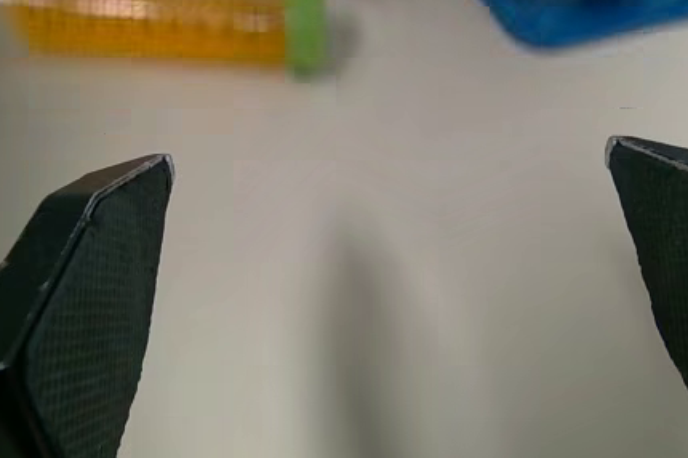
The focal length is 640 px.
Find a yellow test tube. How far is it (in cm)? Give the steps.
Pixel: (85, 15)
Edges: (10, 22), (325, 24)
Size in pixels = sqrt((325 - 10)**2 + (24 - 22)**2) = 315 px
Actual size ~ 10.3 cm
Depth = focal length * actual size / size in pixels = 640 * 10.3 / 315 = 20.9 cm
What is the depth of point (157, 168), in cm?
9.6
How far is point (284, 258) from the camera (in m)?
0.173
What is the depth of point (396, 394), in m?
0.152
